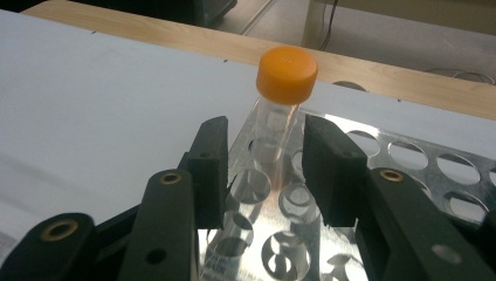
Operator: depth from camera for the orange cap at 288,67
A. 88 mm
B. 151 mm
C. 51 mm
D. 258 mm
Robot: A.
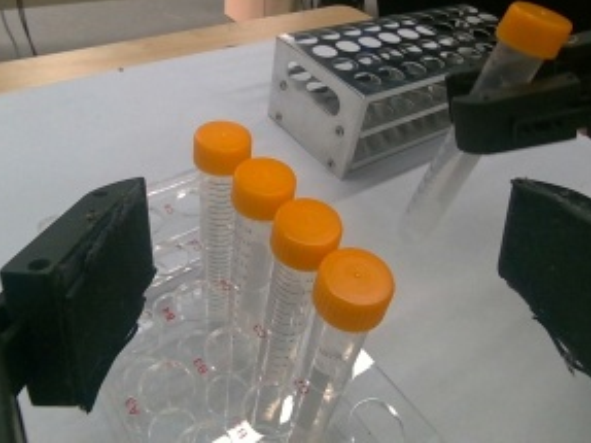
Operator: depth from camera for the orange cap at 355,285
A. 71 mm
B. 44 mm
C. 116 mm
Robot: C.
